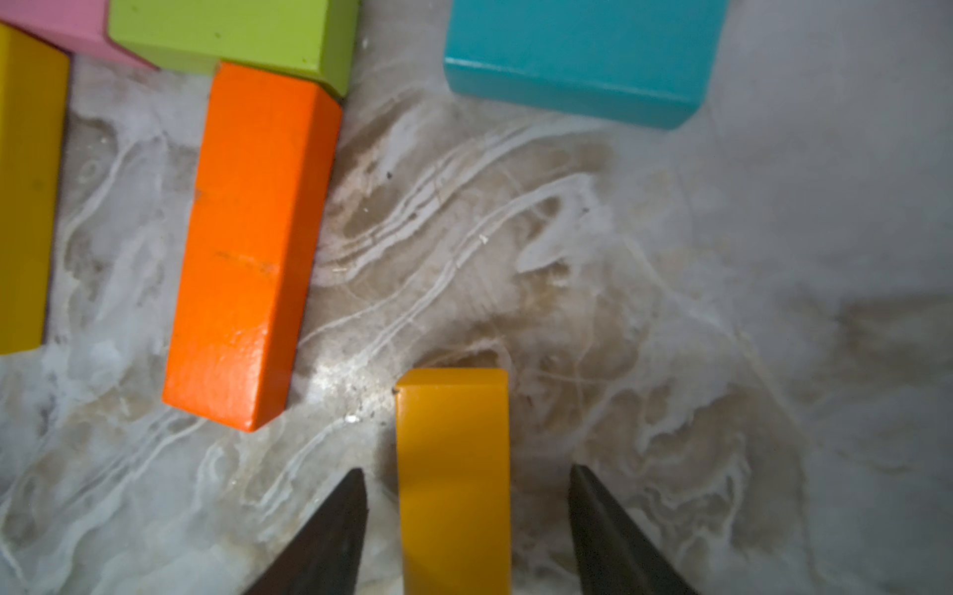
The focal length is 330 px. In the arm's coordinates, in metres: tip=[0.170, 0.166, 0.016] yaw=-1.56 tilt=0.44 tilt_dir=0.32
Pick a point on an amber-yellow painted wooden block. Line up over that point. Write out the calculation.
Amber-yellow painted wooden block: at (452, 412)
Spot straight below the gripper: (471, 485)
Gap right in the picture ≈ -0.003 m
Gap up in the picture ≈ 0.024 m
Picture right, in the arm's axes = (cos(yaw), sin(yaw)) = (cos(-1.56), sin(-1.56)) = (0.011, -1.000)
Picture up, in the arm's axes = (-sin(yaw), cos(yaw)) = (1.000, 0.011)
Move = gap right × picture right + gap up × picture up = -0.003 × (0.011, -1.000) + 0.024 × (1.000, 0.011) = (0.024, 0.003) m
Goal = tip + move = (0.170, 0.166) + (0.024, 0.003) = (0.194, 0.169) m
Distance to move = √(0.024² + 0.003²) = 0.024 m
Lined up before the move (within 0.02 m)? 0.024 ≥ 0.02, so no
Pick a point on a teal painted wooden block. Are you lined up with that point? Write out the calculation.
Teal painted wooden block: at (577, 57)
Spot straight below the gripper: (471, 485)
Gap right in the picture ≈ 0.024 m
Gap up in the picture ≈ 0.102 m
Picture right, in the arm's axes = (cos(yaw), sin(yaw)) = (cos(-1.56), sin(-1.56)) = (0.011, -1.000)
Picture up, in the arm's axes = (-sin(yaw), cos(yaw)) = (1.000, 0.011)
Move = gap right × picture right + gap up × picture up = 0.024 × (0.011, -1.000) + 0.102 × (1.000, 0.011) = (0.102, -0.023) m
Goal = tip + move = (0.170, 0.166) + (0.102, -0.023) = (0.272, 0.143) m
Distance to move = √(0.102² + (-0.023)²) = 0.105 m
Lined up (within 0.02 m)? 0.105 ≥ 0.02, so no
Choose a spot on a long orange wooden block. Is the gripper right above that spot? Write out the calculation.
Long orange wooden block: at (253, 242)
Spot straight below the gripper: (471, 485)
Gap right in the picture ≈ -0.056 m
Gap up in the picture ≈ 0.063 m
Picture right, in the arm's axes = (cos(yaw), sin(yaw)) = (cos(-1.56), sin(-1.56)) = (0.011, -1.000)
Picture up, in the arm's axes = (-sin(yaw), cos(yaw)) = (1.000, 0.011)
Move = gap right × picture right + gap up × picture up = -0.056 × (0.011, -1.000) + 0.063 × (1.000, 0.011) = (0.062, 0.057) m
Goal = tip + move = (0.170, 0.166) + (0.062, 0.057) = (0.232, 0.223) m
Distance to move = √(0.062² + 0.057²) = 0.084 m
Lined up (within 0.02 m)? 0.084 ≥ 0.02, so no
